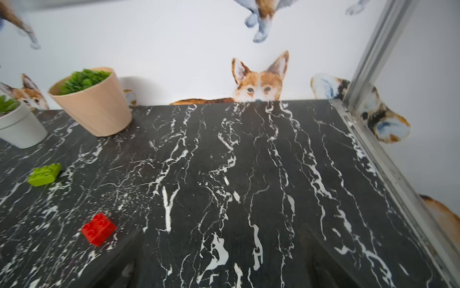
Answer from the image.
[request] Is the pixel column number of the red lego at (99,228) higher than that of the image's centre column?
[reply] no
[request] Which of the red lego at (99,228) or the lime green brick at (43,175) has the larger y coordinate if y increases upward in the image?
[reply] the lime green brick
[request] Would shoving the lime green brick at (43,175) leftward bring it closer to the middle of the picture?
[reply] no
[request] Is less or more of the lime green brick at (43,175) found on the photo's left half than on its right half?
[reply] more
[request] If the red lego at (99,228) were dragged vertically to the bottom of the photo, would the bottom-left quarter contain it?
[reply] yes
